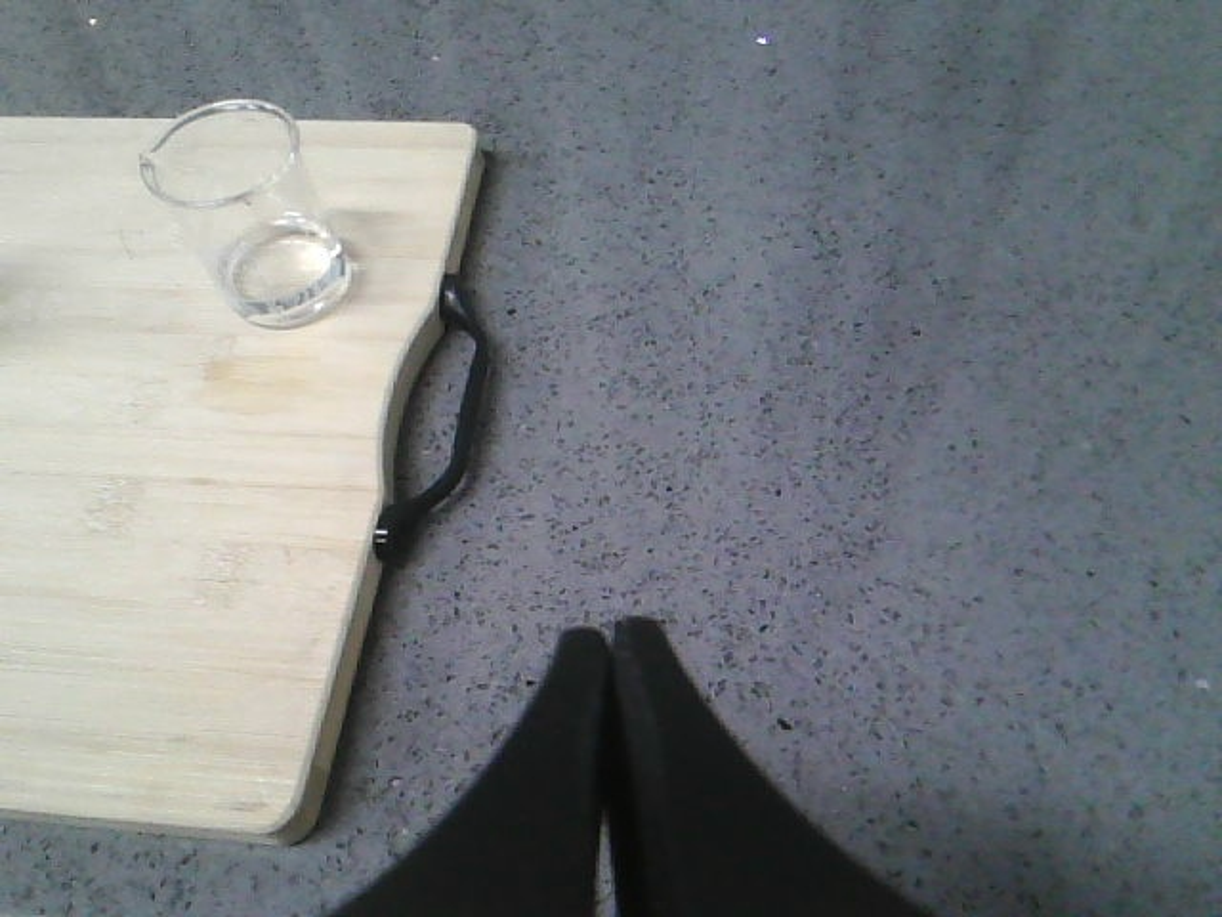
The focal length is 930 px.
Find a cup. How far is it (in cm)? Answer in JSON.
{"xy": [281, 277], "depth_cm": 31.9}
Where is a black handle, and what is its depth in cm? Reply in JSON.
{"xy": [396, 526], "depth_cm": 28.6}
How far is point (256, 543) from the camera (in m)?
0.280
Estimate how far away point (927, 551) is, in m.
0.285
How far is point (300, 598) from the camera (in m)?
0.269
